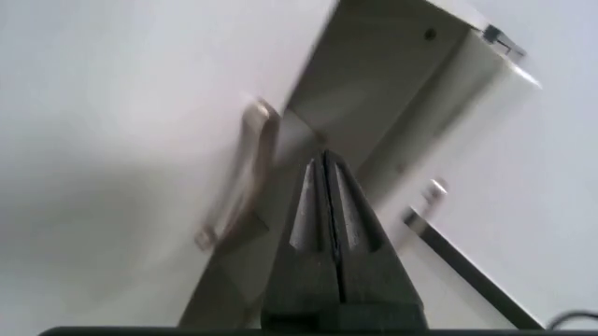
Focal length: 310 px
Operator: Range to the spot at pixel (x=505, y=207)?
(A) 799 mm
(B) 1750 mm
(C) 1182 mm
Robot: A
Operator: Range to the spot at pixel (x=526, y=297)?
(A) 440 mm
(B) 2813 mm
(C) 816 mm
(D) 1515 mm
Robot: C
Operator: Range to the spot at pixel (x=542, y=170)?
(A) 2735 mm
(B) 733 mm
(C) 1416 mm
Robot: B
